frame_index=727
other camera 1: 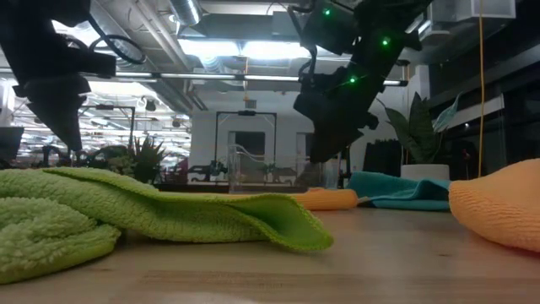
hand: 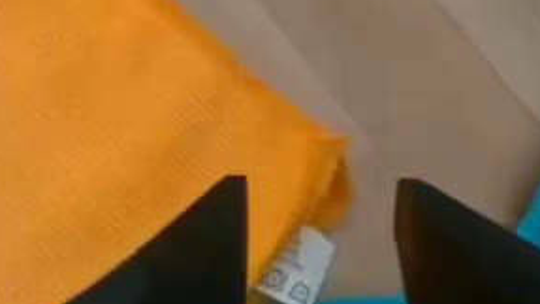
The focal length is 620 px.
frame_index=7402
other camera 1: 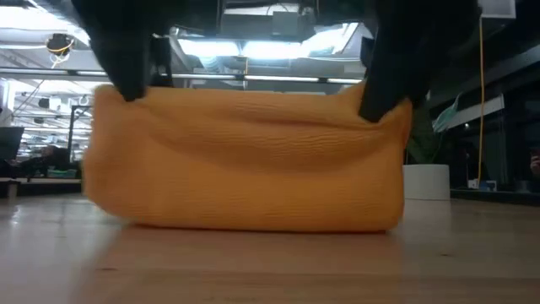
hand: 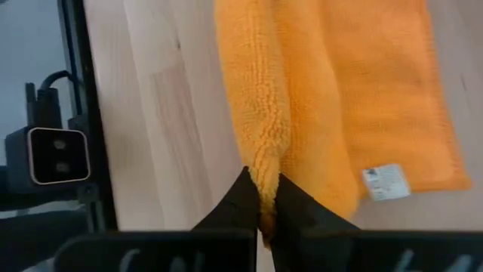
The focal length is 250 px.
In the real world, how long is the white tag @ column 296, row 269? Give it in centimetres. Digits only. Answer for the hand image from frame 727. 2.2
